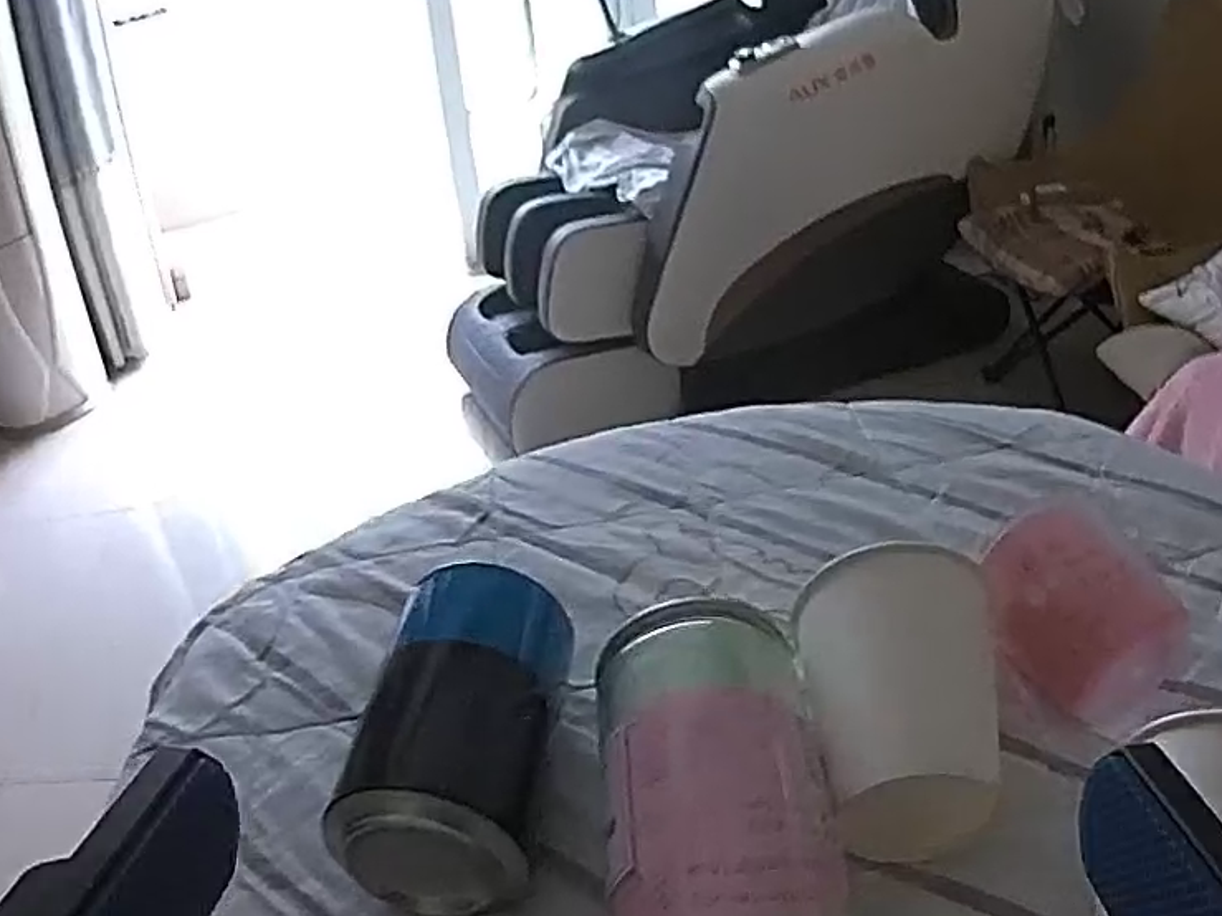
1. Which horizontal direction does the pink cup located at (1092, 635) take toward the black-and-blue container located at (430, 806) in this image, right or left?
Left.
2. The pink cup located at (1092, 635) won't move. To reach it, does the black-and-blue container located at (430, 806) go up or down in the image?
Up.
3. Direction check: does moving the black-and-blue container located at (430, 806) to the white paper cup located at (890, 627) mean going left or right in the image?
Right.
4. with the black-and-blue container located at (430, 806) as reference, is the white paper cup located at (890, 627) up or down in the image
Up.
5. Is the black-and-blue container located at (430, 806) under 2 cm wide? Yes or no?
No.
